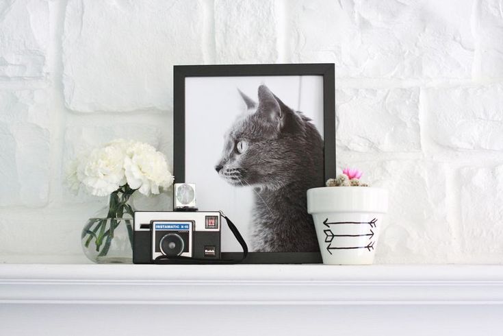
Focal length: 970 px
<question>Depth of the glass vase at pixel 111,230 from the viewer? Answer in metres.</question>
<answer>around 1.29 meters</answer>
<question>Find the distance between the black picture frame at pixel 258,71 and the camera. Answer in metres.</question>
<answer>around 1.36 meters</answer>
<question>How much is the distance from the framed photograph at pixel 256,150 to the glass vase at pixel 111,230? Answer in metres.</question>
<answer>around 0.23 meters</answer>
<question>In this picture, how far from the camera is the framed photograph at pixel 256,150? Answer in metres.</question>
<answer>around 1.35 meters</answer>
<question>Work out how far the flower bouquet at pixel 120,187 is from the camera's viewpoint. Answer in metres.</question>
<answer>around 1.31 meters</answer>
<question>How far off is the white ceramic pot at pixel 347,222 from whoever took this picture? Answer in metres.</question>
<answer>around 1.24 meters</answer>
